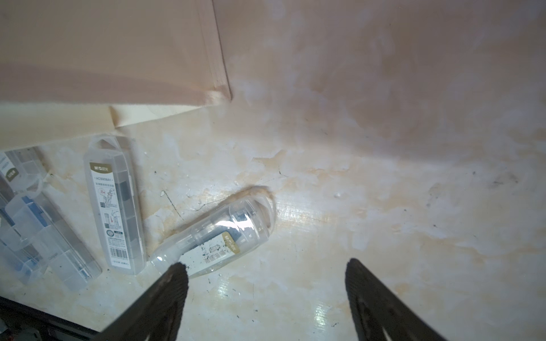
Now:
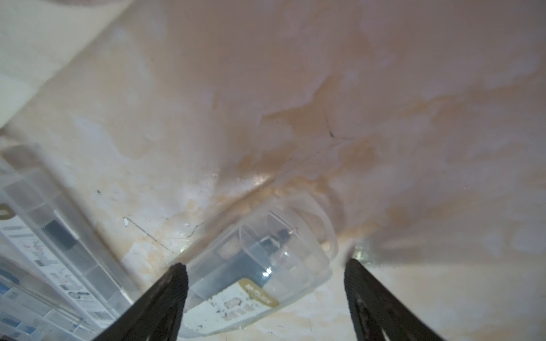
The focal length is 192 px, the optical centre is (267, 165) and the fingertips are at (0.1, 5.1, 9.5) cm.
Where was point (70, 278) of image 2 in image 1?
[117, 219]
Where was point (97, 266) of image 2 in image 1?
[134, 216]
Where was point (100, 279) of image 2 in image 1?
[133, 225]
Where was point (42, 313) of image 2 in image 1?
[64, 249]
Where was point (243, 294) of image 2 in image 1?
[222, 242]
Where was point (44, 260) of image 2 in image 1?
[107, 203]
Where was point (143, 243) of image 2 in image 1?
[166, 210]
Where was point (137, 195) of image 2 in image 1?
[177, 179]
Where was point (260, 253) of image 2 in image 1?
[237, 220]
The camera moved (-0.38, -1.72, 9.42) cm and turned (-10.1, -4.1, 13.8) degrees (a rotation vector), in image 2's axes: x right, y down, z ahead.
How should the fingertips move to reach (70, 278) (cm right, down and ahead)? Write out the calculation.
Same point in image 1: (117, 219)
Lens distortion: small
Without the rotation = (117, 219) rotated by (10.1, 4.1, -13.8) degrees = (155, 212)
Disparity in x = 155 − 70 = 85 px
Pixels from centre = 155 − 267 = -112 px
Depth = (focal length × move right − pixels from centre × move ahead) / disparity = (192 × (-0.38) − (-112) × 9.42) / 85 = (-72.96 − (-1055.04)) / 85 = 982.08 / 85 = 11.6 cm
Right of the camera ≈ -11.9 cm
Down from the camera ≈ 6.4 cm
From the fingertips = (right, down, depth) − fingertips = (-11.9, 6.4, 11.6) − (0.1, 5.1, 9.5) = (-12.0, 1.3, 2.1) cm
Would the fingertips close on that exact spot? no
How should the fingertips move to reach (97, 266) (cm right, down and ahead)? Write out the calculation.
Same point in image 1: (134, 216)
Lens distortion: small
Without the rotation = (134, 216) rotated by (10.1, 4.1, -13.8) degrees = (169, 206)
Disparity in x = 169 − 97 = 72 px
Pixels from centre = 169 − 267 = -98 px
Depth = (focal length × move right − pixels from centre × move ahead) / disparity = (192 × (-0.38) − (-98) × 9.42) / 72 = (-72.96 − (-923.16)) / 72 = 850.2 / 72 = 11.8 cm
Right of the camera ≈ -10.5 cm
Down from the camera ≈ 5.8 cm
From the fingertips = (right, down, depth) − fingertips = (-10.5, 5.8, 11.8) − (0.1, 5.1, 9.5) = (-10.6, 0.7, 2.3) cm
Would the fingertips close on that exact spot? no
